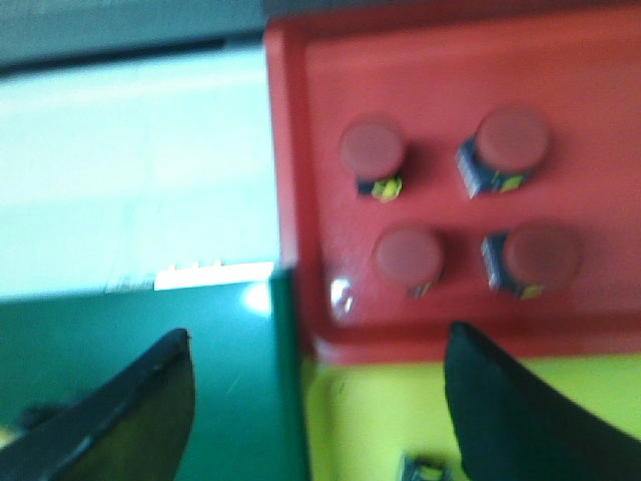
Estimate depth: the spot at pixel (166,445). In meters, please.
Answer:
0.096 meters
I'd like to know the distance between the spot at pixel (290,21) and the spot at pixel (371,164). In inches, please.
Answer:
4.9 inches
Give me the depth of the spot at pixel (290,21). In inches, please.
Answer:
12.9 inches
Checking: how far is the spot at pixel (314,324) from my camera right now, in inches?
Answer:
12.5 inches
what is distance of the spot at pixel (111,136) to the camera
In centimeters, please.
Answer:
37.8 centimeters
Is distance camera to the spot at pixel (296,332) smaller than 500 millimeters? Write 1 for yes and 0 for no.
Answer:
1
